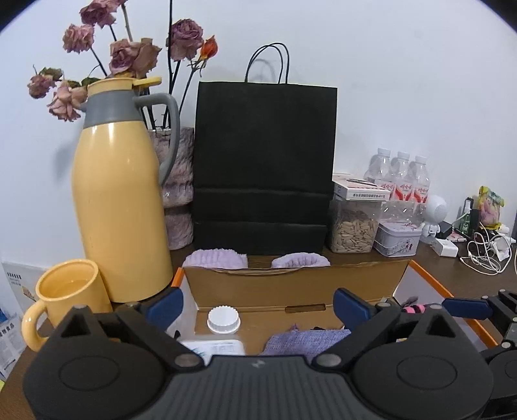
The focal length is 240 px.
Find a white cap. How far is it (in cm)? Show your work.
Position in the image: (223, 318)
Opposite edges: (207, 319), (240, 319)
Span in pixels = 240 - 207 = 33 px
Real span: about 4.0 cm
Depth = focal length * real span / span in pixels = 240 * 4.0 / 33 = 29.1 cm
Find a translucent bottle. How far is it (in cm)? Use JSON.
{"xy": [420, 177], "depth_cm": 50.4}
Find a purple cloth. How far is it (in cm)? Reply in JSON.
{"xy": [309, 343], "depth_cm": 21.4}
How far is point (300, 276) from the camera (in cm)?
29.8
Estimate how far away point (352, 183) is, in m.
0.42
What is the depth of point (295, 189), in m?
0.43
